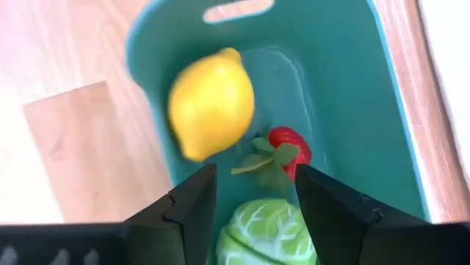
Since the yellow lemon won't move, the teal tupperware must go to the left in the image to meet it.
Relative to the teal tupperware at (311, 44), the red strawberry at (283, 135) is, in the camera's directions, 1.5 cm left, 5.1 cm down and 0.3 cm forward.
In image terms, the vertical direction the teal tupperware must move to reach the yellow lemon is down.
